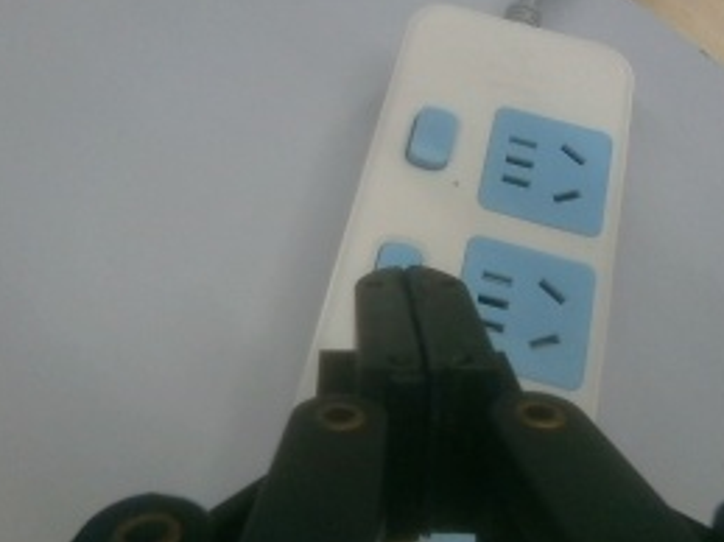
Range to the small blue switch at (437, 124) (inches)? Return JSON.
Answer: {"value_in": 6.8}
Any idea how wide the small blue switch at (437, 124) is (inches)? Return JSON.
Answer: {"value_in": 0.5}
